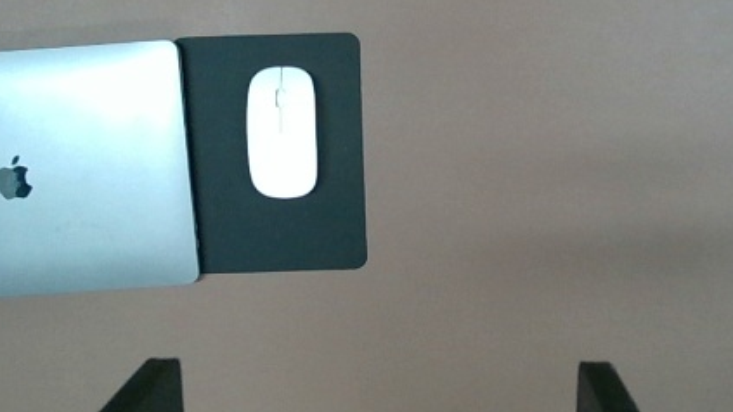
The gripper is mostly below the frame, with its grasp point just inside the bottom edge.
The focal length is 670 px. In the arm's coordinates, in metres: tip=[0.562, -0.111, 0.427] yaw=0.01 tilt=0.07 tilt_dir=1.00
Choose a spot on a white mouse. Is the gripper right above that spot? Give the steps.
White mouse: pixel (283, 90)
Spot straight below the gripper: (393, 197)
Gap right in the image ≈ -0.093 m
Gap up in the image ≈ 0.095 m
Image right, in the arm's axes = (cos(yaw), sin(yaw)) = (cos(0.01), sin(0.01)) = (1.000, 0.010)
Image up, in the arm's axes = (-sin(yaw), cos(yaw)) = (-0.010, 1.000)
Move = gap right × image right + gap up × image up = -0.093 × (1.000, 0.010) + 0.095 × (-0.010, 1.000) = (-0.094, 0.094) m
Goal = tip + move = (0.562, -0.111) + (-0.094, 0.094) = (0.468, -0.017) m
Distance to move = √((-0.094)² + 0.094²) = 0.133 m
Lined up (within 0.02 m)? 0.133 ≥ 0.02, so no
